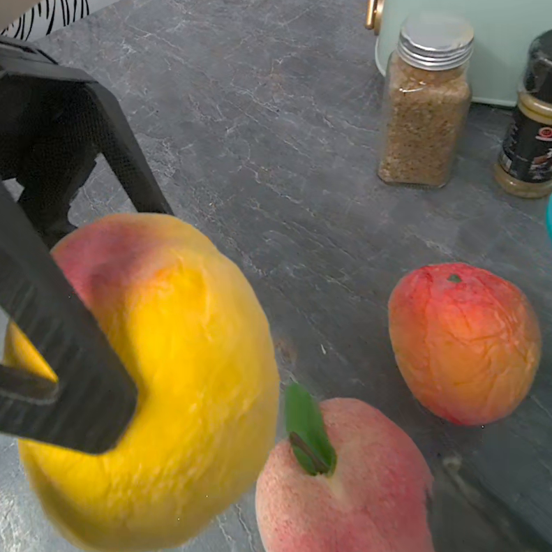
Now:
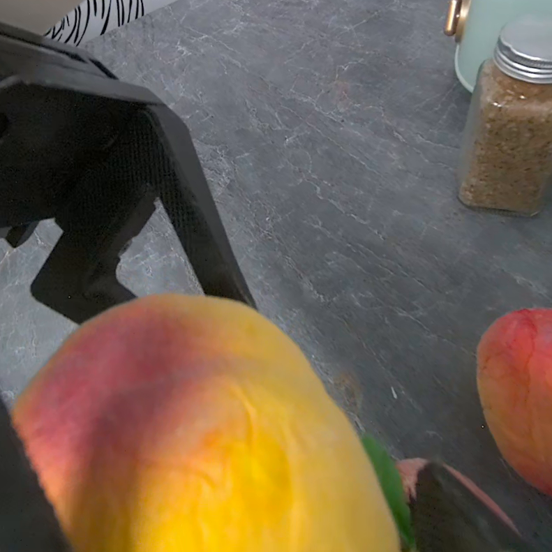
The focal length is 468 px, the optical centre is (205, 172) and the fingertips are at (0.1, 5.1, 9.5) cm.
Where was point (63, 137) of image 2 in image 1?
[28, 111]
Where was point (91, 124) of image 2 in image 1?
[47, 101]
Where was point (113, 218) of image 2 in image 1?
[65, 173]
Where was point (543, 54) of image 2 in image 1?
[436, 45]
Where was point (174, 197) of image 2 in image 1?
[113, 151]
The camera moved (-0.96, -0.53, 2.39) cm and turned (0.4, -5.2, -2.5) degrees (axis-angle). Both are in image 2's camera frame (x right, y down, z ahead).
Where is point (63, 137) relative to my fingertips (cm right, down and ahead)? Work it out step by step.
In image 1: (28, 111)
Lens distortion: small, but non-square pixels can throw off triangulation
Depth ≈ 11.1 cm
Right of the camera = (x − centre x) × depth / focal length = (63 − 205) × 11.1 / 468 = -3.4 cm
Down from the camera = (y − centre y) × depth / focal length = (137 − 172) × 11.1 / 468 = -0.8 cm
From the fingertips = (right, down, depth) − fingertips = (-3.4, -0.8, 11.1) − (0.1, 5.1, 9.5) = (-3.5, -5.9, 1.6) cm
Between the fingers? no
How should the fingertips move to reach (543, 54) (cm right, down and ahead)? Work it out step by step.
In image 1: (436, 45)
Lens distortion: small
Without the rotation = (436, 45) rotated by (-0.4, 5.2, 2.5) degrees = (497, 54)
Disparity in x = 497 − 543 = -46 px
Pixels from centre = 497 − 205 = 292 px
Depth = (focal length × move right − pixels from centre × move ahead) / disparity = (468 × (-0.96) − 292 × 2.39) / (-46) = (-449.28 − 697.88) / (-46) = -1147.16 / (-46) = 24.9 cm
Right of the camera ≈ 18.0 cm
Down from the camera ≈ -5.9 cm
From the fingertips = (right, down, depth) − fingertips = (18.0, -5.9, 24.9) − (0.1, 5.1, 9.5) = (17.9, -11.0, 15.4) cm
Between the fingers? no
